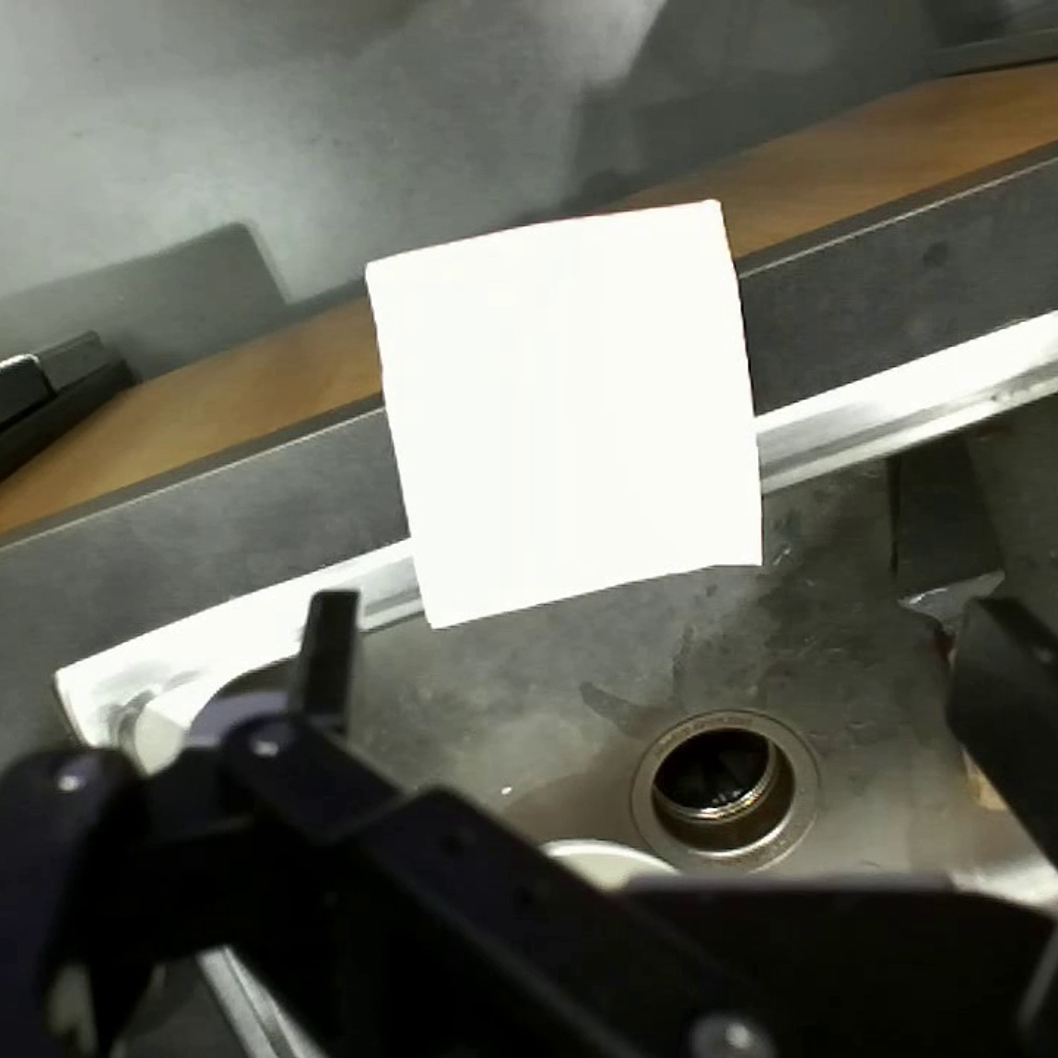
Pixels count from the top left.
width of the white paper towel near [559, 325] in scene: 5.6 inches
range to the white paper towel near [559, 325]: 16.7 inches
